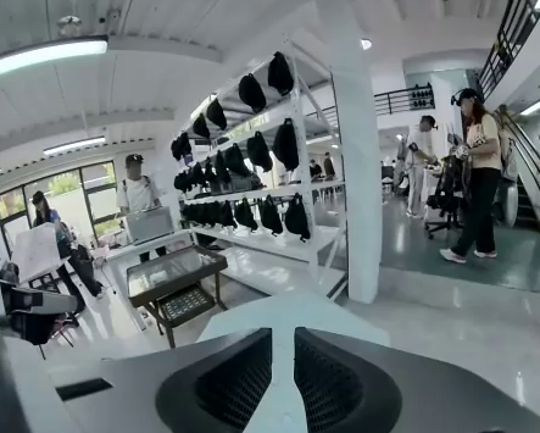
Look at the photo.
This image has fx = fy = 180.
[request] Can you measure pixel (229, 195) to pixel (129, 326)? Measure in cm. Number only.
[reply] 171.0
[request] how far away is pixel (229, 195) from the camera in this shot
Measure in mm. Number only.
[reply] 1577
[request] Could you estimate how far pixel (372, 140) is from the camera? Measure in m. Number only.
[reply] 1.154
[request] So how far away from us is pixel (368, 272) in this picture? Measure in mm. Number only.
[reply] 1296
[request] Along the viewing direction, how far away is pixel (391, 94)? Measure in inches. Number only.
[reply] 199.7
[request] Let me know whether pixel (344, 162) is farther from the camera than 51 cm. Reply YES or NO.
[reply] YES
